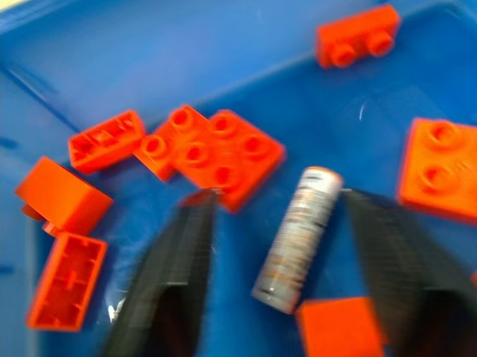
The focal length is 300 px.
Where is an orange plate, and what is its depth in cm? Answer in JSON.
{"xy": [437, 185], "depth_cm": 10.1}
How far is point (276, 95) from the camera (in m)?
0.147
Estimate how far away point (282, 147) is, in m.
0.136
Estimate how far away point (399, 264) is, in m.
0.066
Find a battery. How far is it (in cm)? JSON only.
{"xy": [280, 280], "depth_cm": 10.1}
